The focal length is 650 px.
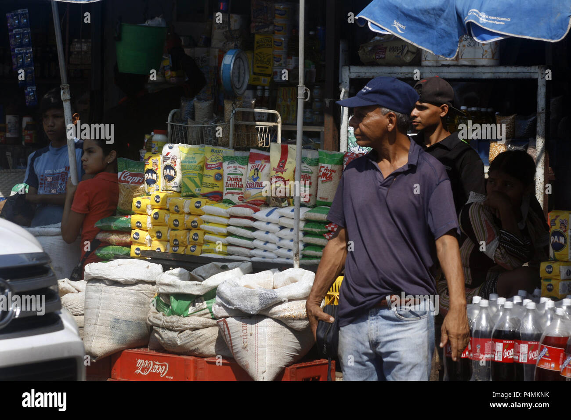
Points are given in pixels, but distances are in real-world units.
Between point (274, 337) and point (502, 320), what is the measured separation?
150 cm

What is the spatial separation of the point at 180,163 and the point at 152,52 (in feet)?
4.82

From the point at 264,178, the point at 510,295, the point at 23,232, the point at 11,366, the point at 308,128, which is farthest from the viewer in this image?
the point at 308,128

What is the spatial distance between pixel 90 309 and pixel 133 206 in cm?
131

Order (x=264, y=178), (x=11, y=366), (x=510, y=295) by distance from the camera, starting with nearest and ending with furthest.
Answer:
(x=11, y=366)
(x=510, y=295)
(x=264, y=178)

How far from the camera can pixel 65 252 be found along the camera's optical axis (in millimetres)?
6207

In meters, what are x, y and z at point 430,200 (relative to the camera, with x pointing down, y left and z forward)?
(-0.04, -0.68, 3.04)

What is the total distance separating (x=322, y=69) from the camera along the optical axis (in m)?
7.28

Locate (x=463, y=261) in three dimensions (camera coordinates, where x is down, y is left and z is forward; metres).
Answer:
(0.33, -1.13, 4.12)

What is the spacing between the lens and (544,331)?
3471 mm

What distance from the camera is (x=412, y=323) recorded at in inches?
116

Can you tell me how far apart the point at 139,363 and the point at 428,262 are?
2754 mm

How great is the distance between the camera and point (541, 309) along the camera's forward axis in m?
3.69

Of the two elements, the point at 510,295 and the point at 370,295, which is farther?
the point at 510,295

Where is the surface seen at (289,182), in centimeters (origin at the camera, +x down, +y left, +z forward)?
(-24, -3, 550)

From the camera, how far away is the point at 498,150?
6383 mm

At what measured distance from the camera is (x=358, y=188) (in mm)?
3117

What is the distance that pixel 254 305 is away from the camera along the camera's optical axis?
4.32 m

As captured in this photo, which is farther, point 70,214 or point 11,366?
point 70,214

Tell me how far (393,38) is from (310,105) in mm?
1262

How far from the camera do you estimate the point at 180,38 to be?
7.44 metres

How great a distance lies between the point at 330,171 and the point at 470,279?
163cm

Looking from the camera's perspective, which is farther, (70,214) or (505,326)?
(70,214)
